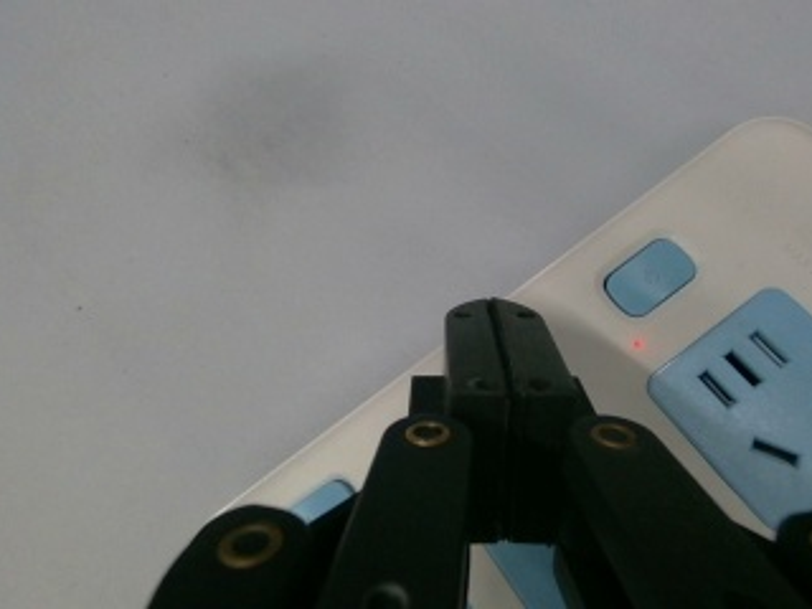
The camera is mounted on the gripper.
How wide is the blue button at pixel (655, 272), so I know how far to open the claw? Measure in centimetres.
1.0 centimeters
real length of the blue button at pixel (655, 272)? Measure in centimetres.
1.8 centimeters
